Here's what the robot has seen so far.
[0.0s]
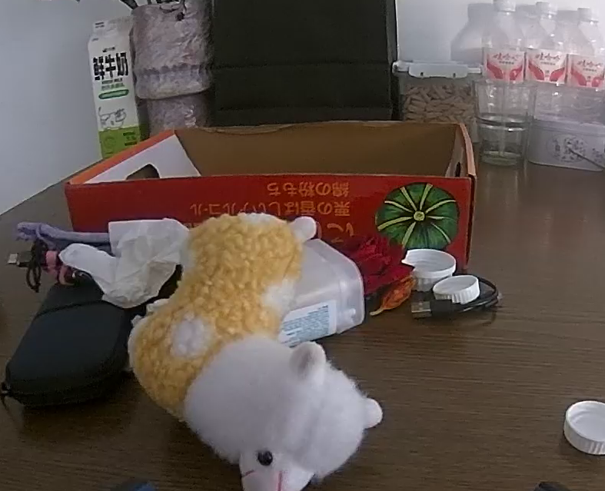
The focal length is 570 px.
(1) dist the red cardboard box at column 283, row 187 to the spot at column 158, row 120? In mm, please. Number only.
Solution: 530
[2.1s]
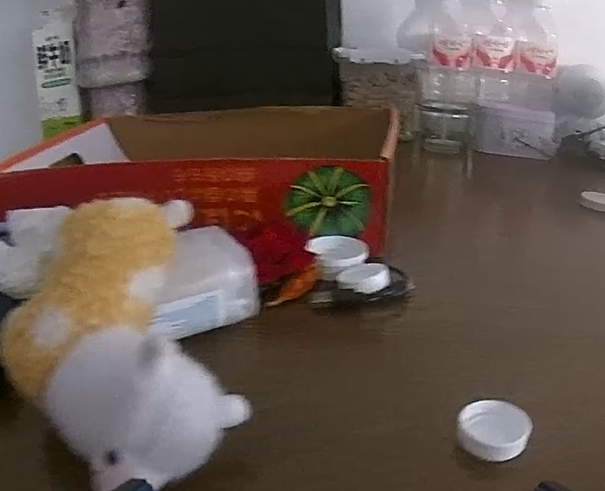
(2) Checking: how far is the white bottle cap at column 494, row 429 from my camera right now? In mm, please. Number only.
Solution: 220
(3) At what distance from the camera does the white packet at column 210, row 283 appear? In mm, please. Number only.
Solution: 302
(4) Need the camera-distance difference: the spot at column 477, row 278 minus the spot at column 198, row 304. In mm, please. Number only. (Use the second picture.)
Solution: 75
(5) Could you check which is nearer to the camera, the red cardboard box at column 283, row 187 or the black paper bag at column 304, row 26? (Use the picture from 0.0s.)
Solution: red cardboard box
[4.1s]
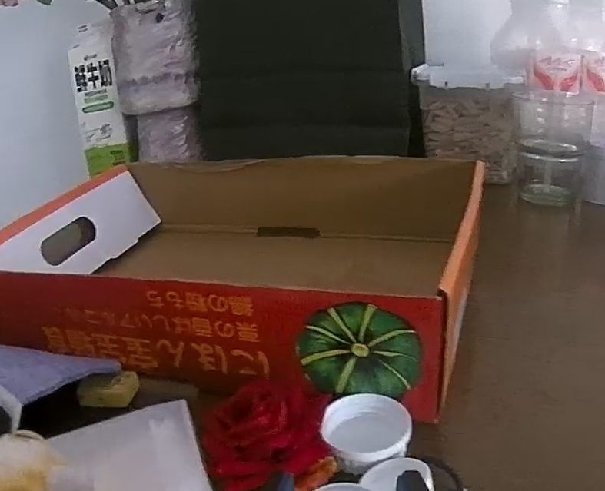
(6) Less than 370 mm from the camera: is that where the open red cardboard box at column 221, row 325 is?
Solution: Yes.
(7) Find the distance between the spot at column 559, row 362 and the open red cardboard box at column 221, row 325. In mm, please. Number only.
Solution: 190
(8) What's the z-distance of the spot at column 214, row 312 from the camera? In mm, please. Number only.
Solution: 277
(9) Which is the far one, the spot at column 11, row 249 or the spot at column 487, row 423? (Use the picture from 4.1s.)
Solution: spot at column 11, row 249
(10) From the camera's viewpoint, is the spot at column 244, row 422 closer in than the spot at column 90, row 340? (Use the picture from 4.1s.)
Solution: Yes.
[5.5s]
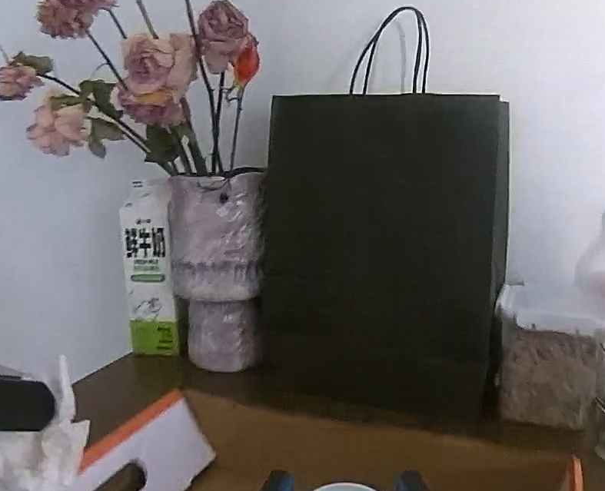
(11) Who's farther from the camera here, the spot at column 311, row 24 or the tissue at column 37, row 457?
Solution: spot at column 311, row 24
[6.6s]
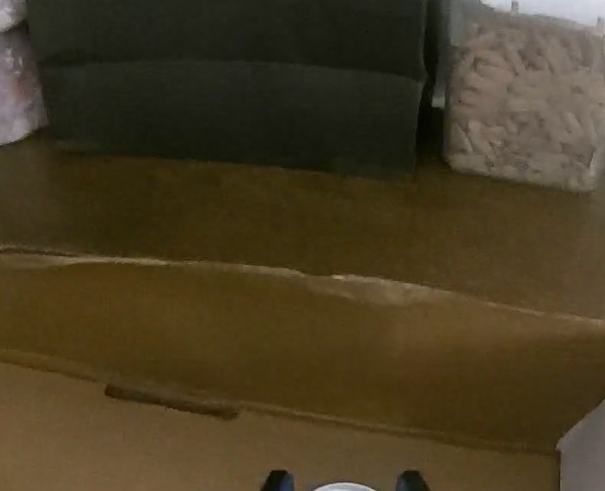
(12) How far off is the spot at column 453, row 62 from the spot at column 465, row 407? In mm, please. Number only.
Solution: 189
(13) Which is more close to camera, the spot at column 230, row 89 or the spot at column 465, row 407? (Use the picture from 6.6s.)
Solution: spot at column 465, row 407
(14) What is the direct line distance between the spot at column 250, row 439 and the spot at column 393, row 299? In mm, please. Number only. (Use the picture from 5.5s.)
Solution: 210
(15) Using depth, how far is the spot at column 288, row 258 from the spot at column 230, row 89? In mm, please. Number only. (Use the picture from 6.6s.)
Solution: 114
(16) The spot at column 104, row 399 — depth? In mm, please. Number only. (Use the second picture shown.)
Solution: 195
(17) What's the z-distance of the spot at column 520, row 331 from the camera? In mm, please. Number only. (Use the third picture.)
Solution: 333
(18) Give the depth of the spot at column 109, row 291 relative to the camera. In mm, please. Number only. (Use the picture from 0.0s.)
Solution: 339
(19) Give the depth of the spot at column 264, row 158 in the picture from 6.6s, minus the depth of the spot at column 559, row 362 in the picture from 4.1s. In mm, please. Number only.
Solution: 51
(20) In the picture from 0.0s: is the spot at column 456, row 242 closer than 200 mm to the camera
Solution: No.
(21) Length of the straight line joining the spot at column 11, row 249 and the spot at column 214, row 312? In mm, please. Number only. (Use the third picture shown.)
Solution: 219
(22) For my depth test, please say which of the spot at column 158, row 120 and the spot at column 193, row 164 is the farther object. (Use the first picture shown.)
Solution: spot at column 158, row 120
